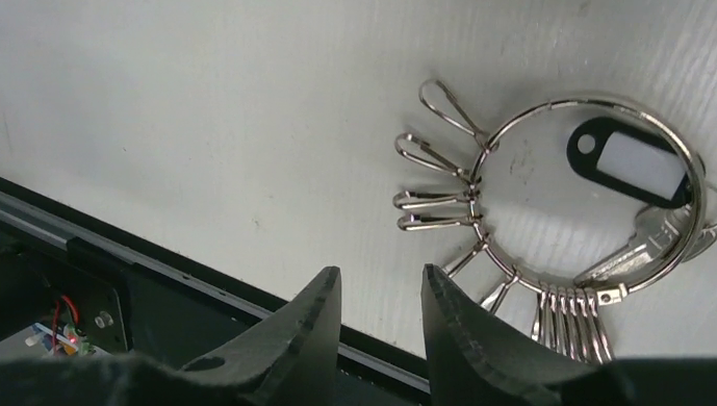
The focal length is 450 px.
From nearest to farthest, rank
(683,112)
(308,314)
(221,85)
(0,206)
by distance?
(308,314) → (683,112) → (221,85) → (0,206)

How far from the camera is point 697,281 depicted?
159mm

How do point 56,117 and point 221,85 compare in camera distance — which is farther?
point 56,117

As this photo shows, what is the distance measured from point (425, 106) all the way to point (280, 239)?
11.2 centimetres

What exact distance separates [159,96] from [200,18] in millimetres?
54

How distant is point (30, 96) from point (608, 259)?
0.355 meters

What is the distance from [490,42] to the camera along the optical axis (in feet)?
0.542

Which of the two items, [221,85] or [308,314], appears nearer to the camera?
[308,314]

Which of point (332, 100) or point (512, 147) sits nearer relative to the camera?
point (512, 147)

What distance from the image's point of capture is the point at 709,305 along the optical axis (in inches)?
6.27

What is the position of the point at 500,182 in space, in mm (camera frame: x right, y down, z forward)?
(58, -8, 182)

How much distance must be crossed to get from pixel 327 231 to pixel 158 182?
118 mm

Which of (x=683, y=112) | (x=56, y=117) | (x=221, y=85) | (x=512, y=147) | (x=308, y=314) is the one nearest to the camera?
(x=308, y=314)

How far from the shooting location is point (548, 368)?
0.209ft

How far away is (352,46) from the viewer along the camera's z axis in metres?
0.191

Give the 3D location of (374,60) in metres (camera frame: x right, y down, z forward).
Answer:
(0.007, -0.059, 0.189)

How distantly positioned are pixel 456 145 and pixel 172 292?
235 mm

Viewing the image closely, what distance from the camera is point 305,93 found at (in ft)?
0.688

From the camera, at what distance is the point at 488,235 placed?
0.190 meters

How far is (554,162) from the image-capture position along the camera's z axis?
0.169 metres

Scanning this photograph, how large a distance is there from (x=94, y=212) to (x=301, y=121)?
196 mm

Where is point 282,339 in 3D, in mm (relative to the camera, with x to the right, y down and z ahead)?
(-14, 26, 85)

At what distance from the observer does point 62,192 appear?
0.332m
